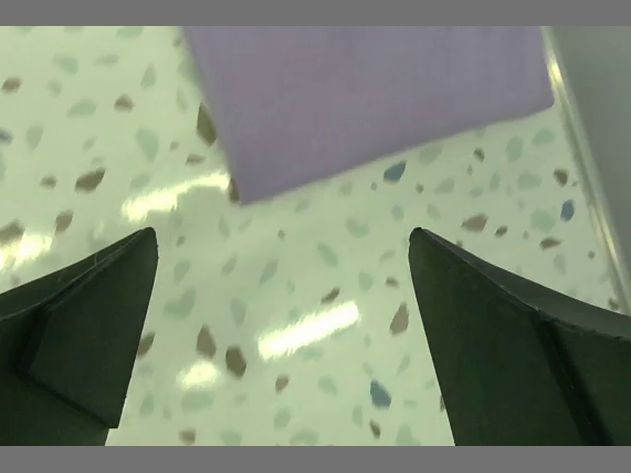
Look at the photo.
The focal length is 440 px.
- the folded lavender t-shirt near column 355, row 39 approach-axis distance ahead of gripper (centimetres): 19
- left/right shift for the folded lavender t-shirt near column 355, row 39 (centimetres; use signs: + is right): +5
